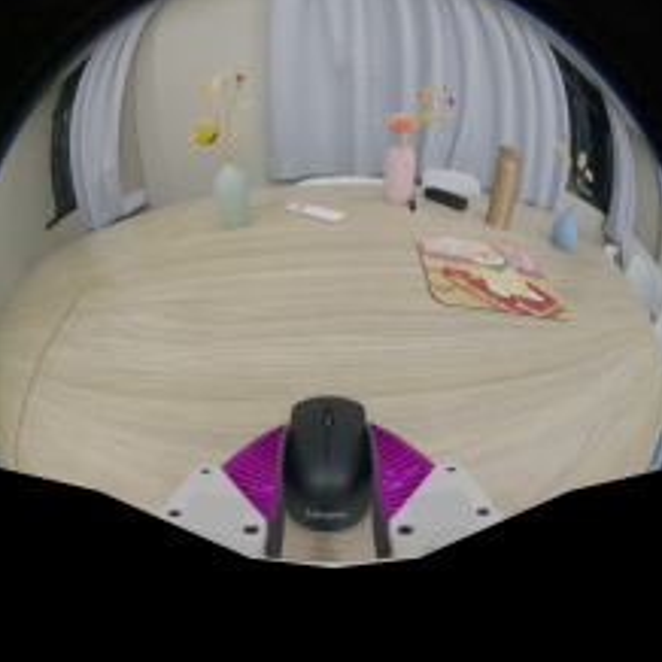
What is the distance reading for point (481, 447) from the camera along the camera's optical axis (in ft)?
0.591

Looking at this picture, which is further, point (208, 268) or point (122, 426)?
point (208, 268)

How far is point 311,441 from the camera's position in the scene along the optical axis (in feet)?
0.421

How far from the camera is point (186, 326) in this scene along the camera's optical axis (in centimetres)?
28.7

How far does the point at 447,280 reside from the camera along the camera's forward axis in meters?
0.340

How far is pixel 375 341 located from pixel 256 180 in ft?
3.668

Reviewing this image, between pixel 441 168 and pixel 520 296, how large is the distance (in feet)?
3.395

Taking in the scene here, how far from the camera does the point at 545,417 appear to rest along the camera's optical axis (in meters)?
0.189

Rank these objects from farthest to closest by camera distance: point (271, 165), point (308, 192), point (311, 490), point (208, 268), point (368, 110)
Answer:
point (271, 165) → point (368, 110) → point (308, 192) → point (208, 268) → point (311, 490)

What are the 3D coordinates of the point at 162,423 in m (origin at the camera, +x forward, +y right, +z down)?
(0.197, -0.155, 0.086)

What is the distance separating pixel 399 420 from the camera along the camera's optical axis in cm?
20.5

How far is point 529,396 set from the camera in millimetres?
209

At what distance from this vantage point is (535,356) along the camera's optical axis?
0.245m

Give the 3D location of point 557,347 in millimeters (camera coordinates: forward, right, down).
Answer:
(251, 297, 24)

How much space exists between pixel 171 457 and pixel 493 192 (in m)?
0.740

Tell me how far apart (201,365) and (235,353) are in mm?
38

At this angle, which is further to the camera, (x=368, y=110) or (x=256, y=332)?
(x=368, y=110)

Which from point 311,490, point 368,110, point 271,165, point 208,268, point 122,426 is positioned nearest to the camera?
point 311,490

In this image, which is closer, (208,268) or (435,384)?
(435,384)

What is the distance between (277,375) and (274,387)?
1.3 cm

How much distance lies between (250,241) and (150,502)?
0.425m

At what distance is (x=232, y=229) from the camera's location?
48.7 cm

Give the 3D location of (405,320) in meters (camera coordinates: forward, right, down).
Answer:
(0.291, 0.083, -0.012)
